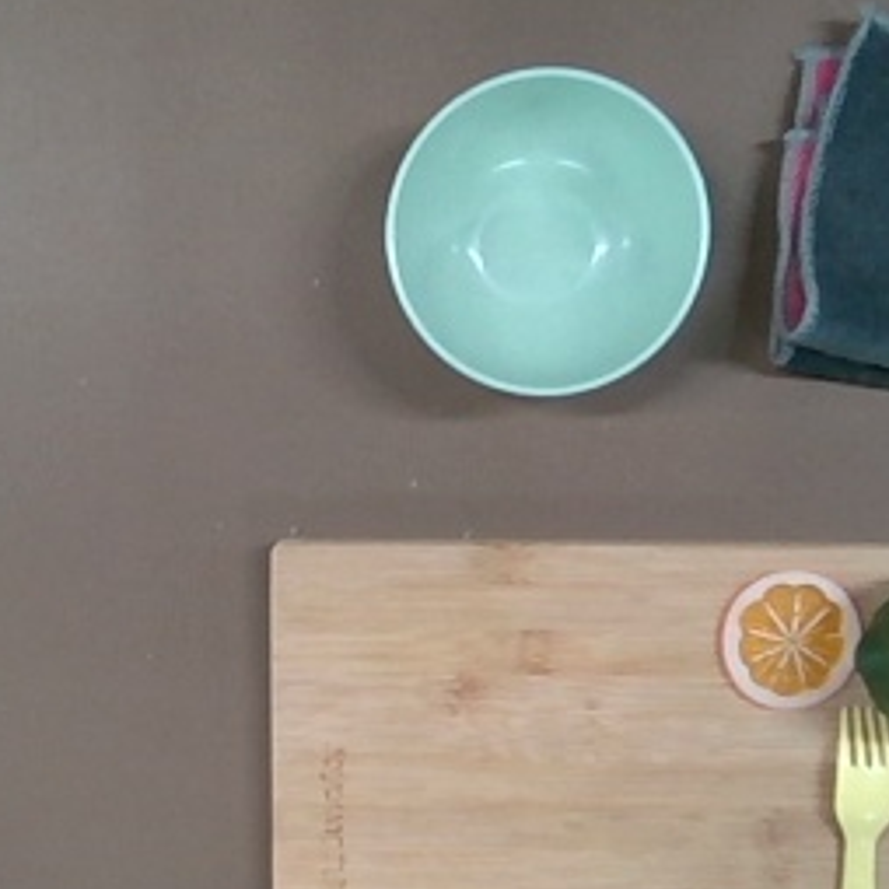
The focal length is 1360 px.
Ignore everything else; how wide is the green bowl?
Answer:
4.7 inches
Depth estimate for the cutting board at (547,838), please.
Answer:
22.6 inches
